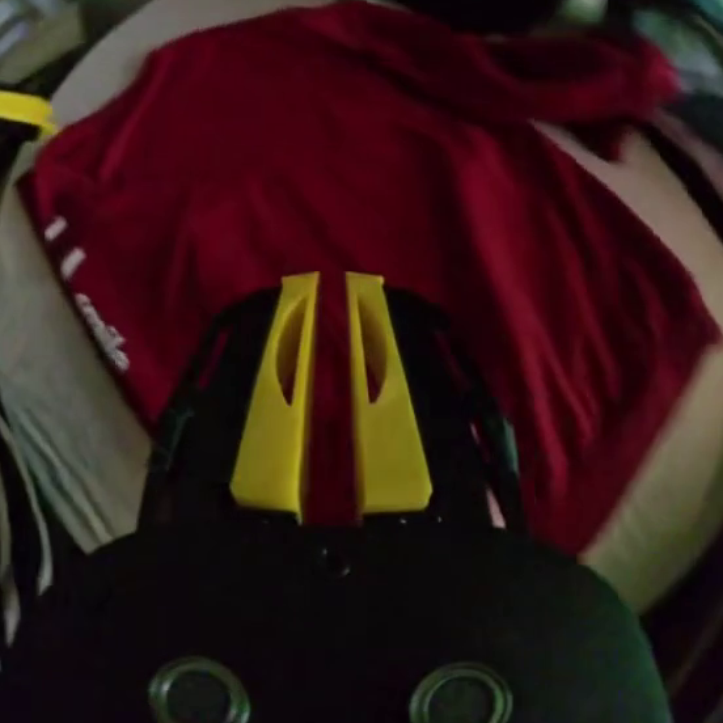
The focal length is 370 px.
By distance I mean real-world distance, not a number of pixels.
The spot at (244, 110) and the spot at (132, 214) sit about 0.162 metres from each other.
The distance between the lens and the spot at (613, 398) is 0.282 metres.
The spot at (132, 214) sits 0.301 metres from the camera.
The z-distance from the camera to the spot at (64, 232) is 0.294 metres.
